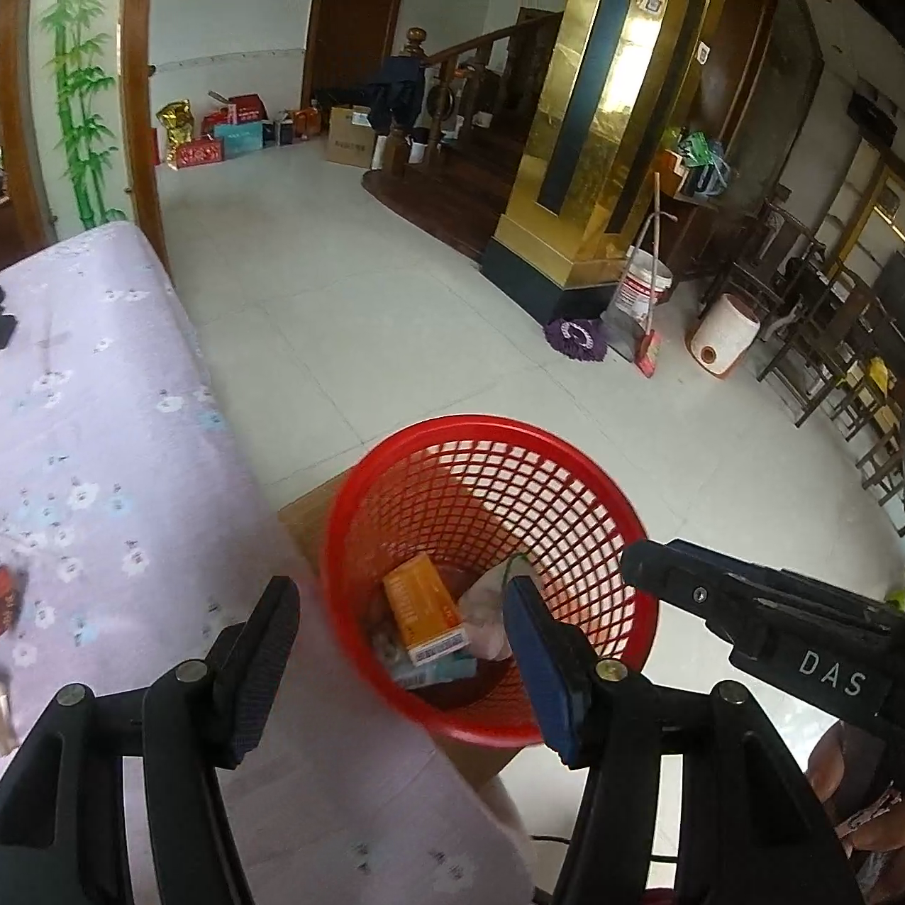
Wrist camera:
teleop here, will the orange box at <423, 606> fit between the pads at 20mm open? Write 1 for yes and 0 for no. 0
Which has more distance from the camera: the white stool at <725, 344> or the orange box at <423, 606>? The white stool
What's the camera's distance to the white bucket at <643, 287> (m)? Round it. Approx. 1.69m
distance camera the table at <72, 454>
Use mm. Approx. 263mm
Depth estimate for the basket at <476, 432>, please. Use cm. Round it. Approx. 29cm
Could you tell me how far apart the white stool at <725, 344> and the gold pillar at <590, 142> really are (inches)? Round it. Approx. 50in
